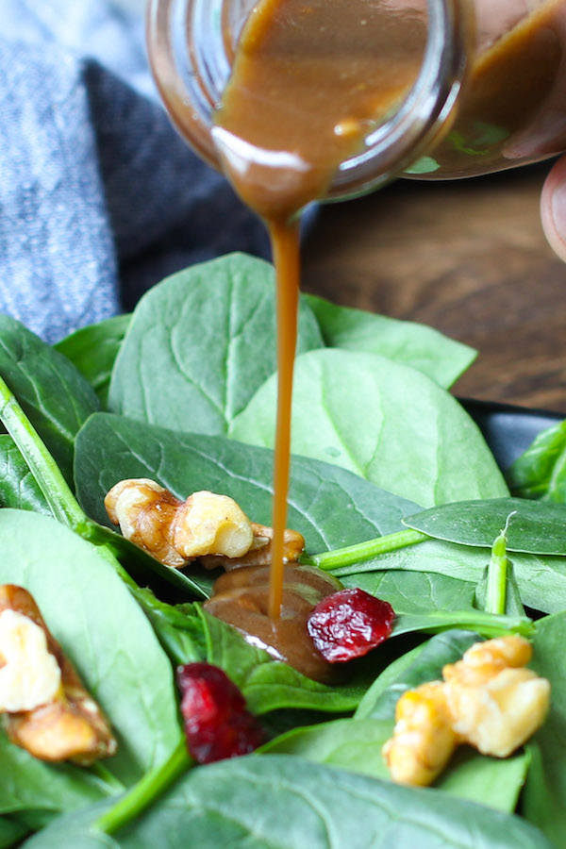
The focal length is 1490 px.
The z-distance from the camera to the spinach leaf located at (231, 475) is 26.6 centimetres.
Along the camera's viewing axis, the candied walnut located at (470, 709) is 19.8 centimetres out.
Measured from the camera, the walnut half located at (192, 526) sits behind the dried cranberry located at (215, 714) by 3.6 centimetres.
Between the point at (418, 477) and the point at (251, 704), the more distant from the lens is the point at (418, 477).
